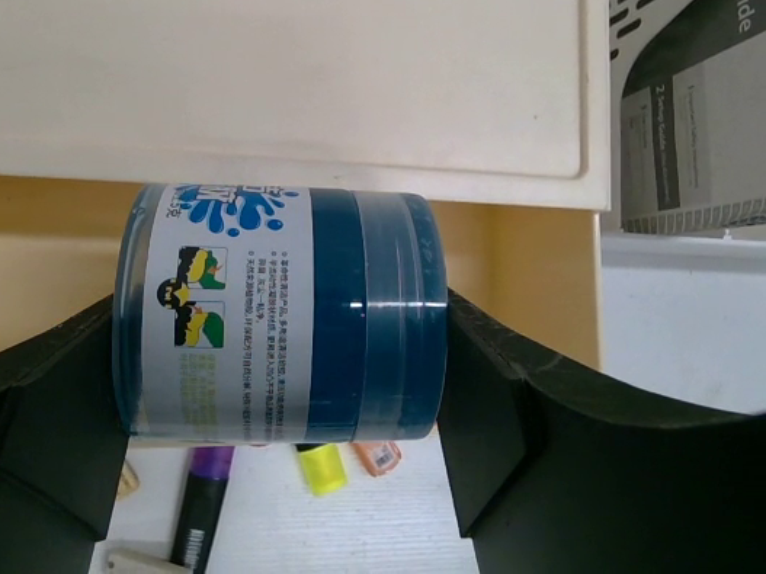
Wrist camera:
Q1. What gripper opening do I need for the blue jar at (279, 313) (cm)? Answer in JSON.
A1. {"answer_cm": 6.8}

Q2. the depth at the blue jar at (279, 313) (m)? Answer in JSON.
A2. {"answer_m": 0.114}

